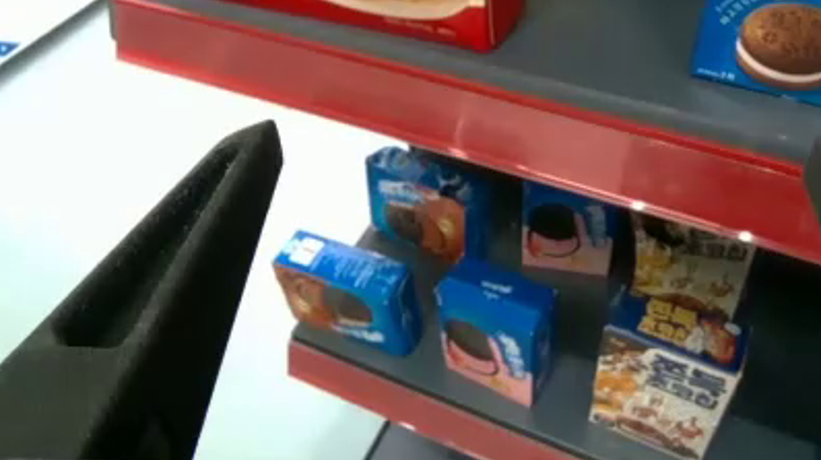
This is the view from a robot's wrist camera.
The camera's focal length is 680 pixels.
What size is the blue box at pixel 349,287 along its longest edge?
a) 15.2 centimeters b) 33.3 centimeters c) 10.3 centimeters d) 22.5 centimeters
a
